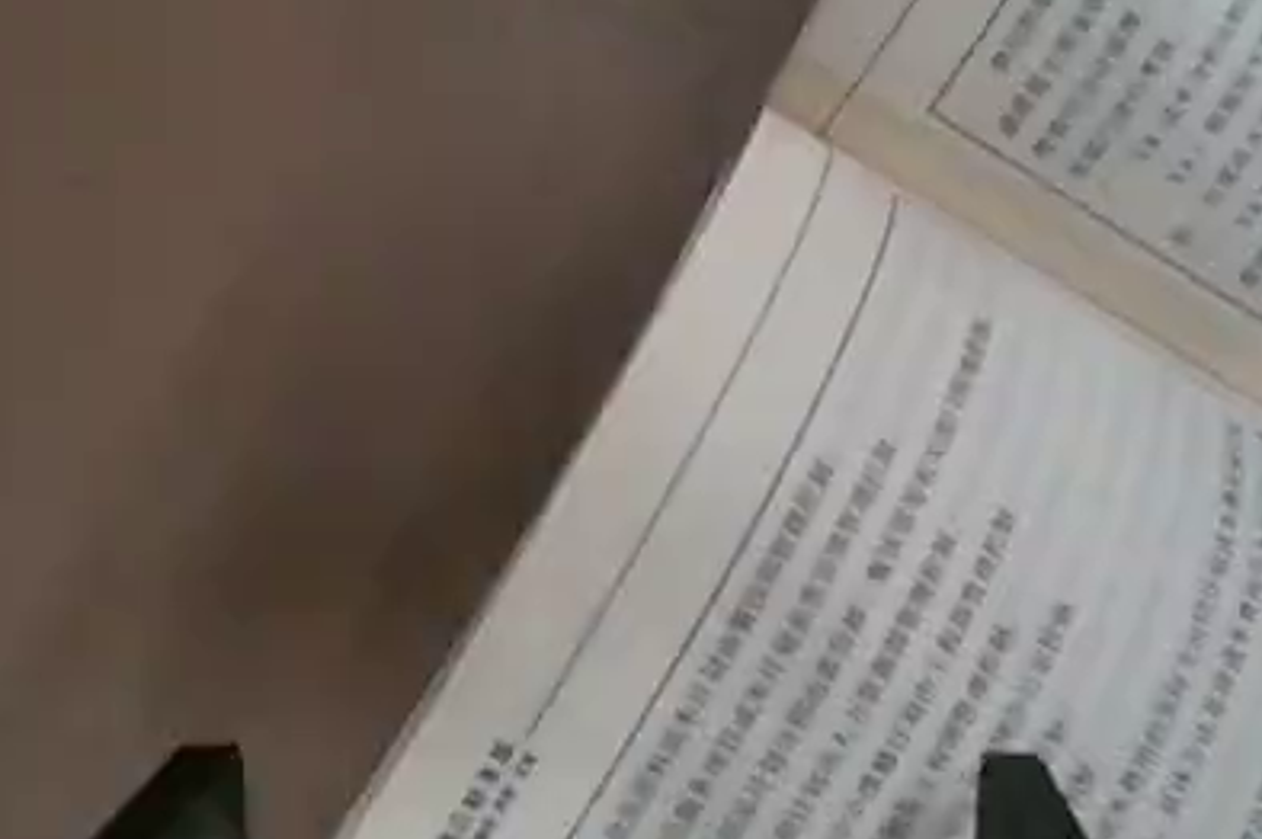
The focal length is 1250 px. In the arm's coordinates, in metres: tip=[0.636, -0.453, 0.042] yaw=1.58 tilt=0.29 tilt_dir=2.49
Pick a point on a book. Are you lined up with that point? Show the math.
Book: pixel (1167, 373)
Where the gripper would land: (613, 758)
Gap right in the image ≈ 0.088 m
Gap up in the image ≈ 0.052 m
Image right, in the arm's axes = (cos(yaw), sin(yaw)) = (cos(1.58), sin(1.58)) = (-0.009, 1.000)
Image up, in the arm's axes = (-sin(yaw), cos(yaw)) = (-1.000, -0.009)
Move = gap right · image right + gap up · image up = 0.088 · (-0.009, 1.000) + 0.052 · (-1.000, -0.009) = (-0.053, 0.088) m
New position = tip + move = (0.636, -0.453) + (-0.053, 0.088) = (0.583, -0.365) m
Distance to move = √((-0.053)² + 0.088²) = 0.103 m
Lined up (within 0.02 m)? 0.103 ≥ 0.02, so no
